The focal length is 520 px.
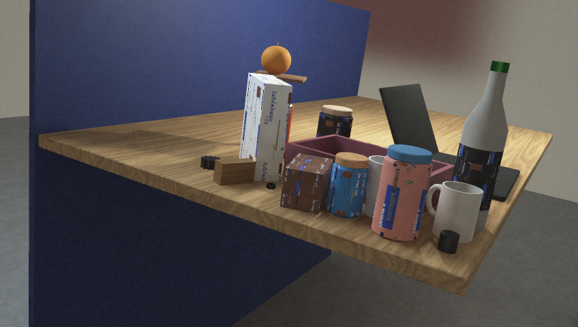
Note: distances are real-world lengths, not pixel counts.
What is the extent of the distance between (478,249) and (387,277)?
80.38 inches

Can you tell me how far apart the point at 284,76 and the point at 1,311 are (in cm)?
158.9

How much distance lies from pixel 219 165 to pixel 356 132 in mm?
826

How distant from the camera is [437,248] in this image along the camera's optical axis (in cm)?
83.2

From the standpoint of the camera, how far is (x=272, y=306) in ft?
7.802

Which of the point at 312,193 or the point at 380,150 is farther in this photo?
the point at 380,150

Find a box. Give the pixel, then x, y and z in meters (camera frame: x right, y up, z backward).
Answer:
[306,183], at (0.030, -0.035, -0.907)

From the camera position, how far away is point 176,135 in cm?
134.6

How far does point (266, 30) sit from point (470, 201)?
4.011 ft

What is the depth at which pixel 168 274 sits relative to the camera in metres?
1.729

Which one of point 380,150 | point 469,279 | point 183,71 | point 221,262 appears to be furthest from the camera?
point 221,262

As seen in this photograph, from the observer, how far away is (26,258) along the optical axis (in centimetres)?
251.0

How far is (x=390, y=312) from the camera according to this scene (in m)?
2.472

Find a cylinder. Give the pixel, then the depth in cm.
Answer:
(448,242), 81.6 cm

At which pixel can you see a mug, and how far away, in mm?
(455, 208), 860 mm

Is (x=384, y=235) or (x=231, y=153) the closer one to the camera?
(x=384, y=235)

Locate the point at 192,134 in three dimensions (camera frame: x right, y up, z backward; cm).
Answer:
(-25.8, 7.7, -138.6)

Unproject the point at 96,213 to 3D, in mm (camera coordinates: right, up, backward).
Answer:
(-516, -134, -1390)

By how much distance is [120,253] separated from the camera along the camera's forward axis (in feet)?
4.940

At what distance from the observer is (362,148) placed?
1.206 meters
